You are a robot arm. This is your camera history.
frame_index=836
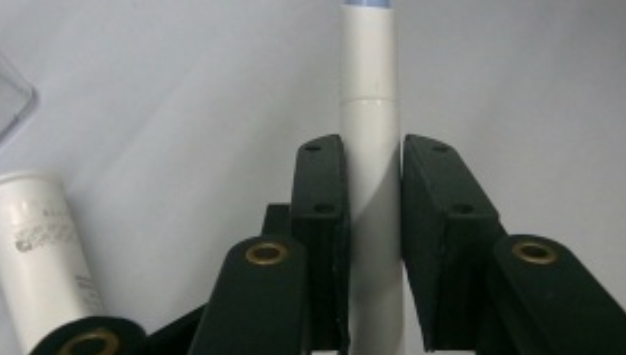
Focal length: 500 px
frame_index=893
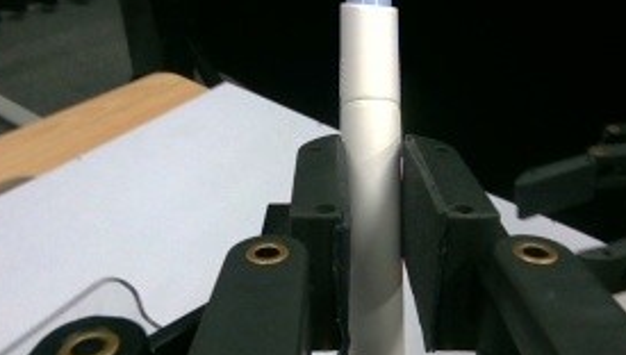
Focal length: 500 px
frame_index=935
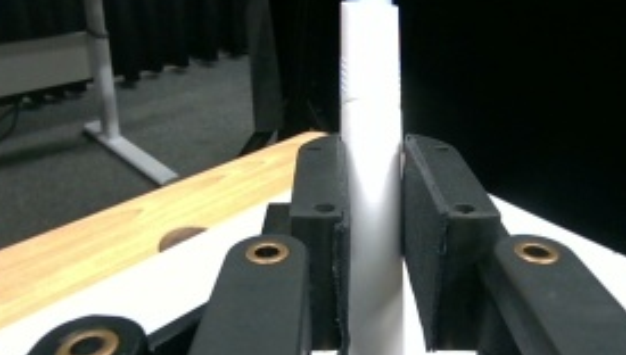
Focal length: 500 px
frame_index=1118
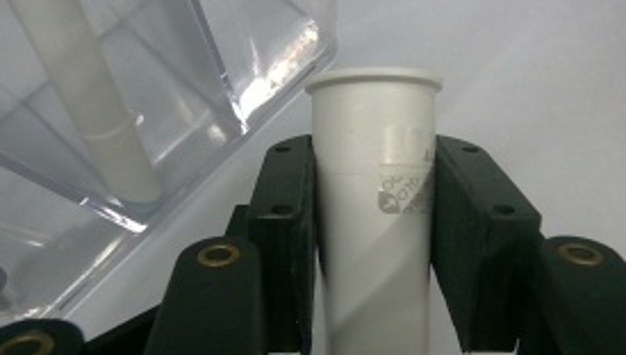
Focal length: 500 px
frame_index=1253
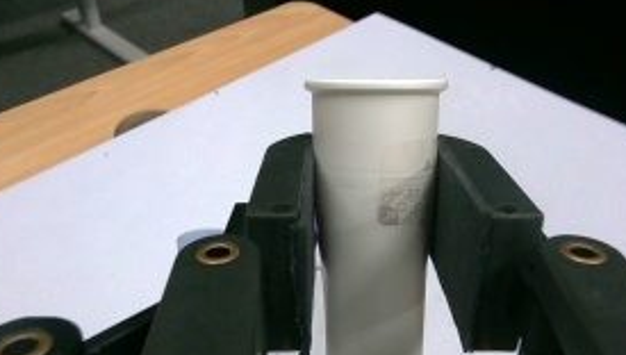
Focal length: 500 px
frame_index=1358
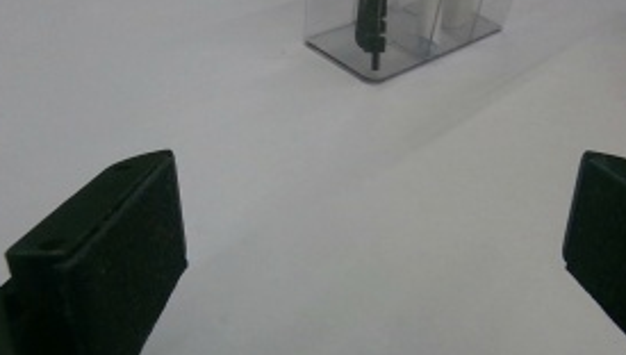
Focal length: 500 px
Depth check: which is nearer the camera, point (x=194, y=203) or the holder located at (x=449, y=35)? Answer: That's point (x=194, y=203).
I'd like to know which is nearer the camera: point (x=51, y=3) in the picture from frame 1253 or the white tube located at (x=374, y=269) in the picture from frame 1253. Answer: The white tube located at (x=374, y=269) in the picture from frame 1253, it seems.
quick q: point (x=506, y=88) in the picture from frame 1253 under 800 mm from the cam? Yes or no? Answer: Yes
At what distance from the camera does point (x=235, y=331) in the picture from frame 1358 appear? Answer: 151 mm, roughly.
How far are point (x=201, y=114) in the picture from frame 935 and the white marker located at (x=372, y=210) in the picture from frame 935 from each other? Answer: They're about 2176 mm apart.
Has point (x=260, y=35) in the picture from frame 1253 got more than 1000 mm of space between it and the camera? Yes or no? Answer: No
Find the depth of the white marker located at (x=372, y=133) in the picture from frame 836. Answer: 101 mm or so.
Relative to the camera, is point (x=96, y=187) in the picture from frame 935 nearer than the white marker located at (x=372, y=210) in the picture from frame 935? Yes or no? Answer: No
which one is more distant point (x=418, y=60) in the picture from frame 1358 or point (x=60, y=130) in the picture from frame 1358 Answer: Point (x=418, y=60) in the picture from frame 1358, it's more distant.
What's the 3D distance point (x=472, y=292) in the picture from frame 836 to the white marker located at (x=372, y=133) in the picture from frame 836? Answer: Straight line: 40 mm.
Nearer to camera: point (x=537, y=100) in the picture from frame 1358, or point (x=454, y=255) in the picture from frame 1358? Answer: Should be point (x=454, y=255) in the picture from frame 1358.
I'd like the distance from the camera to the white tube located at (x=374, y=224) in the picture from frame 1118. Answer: I'd say 84 mm.
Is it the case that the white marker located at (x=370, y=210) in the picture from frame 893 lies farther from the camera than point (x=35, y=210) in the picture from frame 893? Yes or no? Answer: No
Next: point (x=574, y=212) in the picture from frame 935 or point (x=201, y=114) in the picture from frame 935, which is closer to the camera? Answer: Point (x=574, y=212) in the picture from frame 935 is nearer.
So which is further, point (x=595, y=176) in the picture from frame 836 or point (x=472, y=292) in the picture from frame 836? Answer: The more distant is point (x=595, y=176) in the picture from frame 836.
